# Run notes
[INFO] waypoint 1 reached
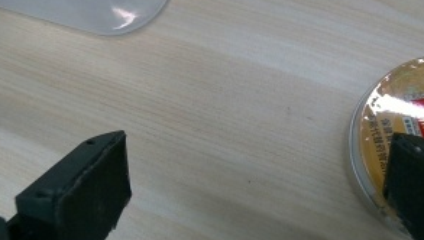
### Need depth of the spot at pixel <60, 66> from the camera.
16.6 cm

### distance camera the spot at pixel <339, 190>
12.7 cm

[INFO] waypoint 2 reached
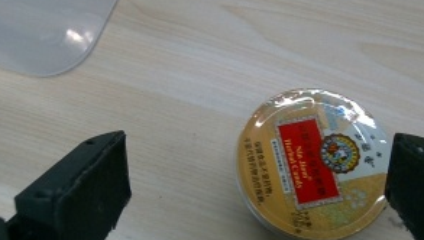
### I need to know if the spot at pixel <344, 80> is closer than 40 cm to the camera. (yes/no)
yes

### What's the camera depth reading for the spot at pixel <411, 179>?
8.0 cm

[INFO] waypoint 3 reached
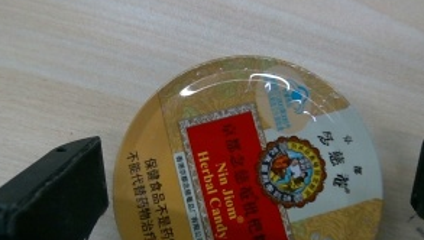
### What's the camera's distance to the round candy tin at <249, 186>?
8.1 cm

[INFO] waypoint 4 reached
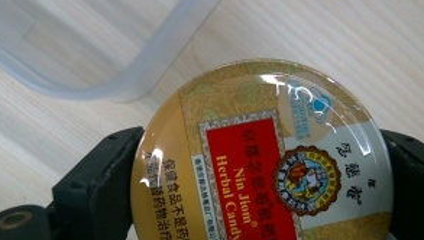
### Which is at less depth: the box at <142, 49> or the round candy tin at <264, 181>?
the round candy tin

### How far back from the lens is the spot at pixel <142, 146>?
7.2 cm

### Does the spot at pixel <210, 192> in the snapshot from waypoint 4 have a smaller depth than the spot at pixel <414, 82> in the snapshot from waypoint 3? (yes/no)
yes

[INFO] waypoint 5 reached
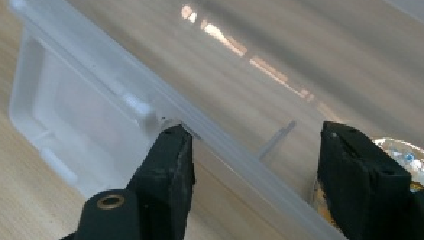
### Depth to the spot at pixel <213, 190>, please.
17.5 cm

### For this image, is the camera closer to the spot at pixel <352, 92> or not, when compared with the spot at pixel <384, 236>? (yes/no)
no

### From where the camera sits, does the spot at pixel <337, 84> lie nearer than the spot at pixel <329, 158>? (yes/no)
no

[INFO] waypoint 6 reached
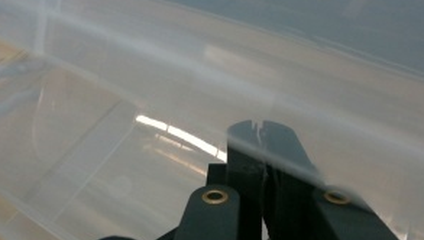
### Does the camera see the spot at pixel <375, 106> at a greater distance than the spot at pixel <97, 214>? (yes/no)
no

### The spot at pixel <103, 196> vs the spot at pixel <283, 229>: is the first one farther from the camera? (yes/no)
yes

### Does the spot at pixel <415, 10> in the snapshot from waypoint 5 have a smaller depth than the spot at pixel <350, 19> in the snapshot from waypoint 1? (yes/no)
no

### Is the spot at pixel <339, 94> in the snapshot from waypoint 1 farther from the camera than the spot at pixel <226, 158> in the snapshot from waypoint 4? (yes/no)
yes

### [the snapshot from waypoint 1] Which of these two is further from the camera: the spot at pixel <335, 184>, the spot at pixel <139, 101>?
the spot at pixel <139, 101>

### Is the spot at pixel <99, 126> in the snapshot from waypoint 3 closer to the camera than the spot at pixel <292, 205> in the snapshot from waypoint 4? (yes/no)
no

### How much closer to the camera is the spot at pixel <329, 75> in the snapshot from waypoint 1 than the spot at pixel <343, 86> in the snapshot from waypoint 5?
4.8 cm

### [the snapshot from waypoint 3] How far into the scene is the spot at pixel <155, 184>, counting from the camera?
8.2 cm

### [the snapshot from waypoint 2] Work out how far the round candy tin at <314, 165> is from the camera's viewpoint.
13.6 cm

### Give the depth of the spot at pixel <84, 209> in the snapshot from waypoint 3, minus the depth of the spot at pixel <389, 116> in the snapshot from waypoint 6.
-11.2 cm

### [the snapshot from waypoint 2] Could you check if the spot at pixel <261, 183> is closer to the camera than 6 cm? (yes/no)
no

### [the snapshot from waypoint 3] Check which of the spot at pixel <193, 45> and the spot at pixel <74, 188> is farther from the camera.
the spot at pixel <193, 45>

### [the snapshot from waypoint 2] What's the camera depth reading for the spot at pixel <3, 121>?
18.4 cm

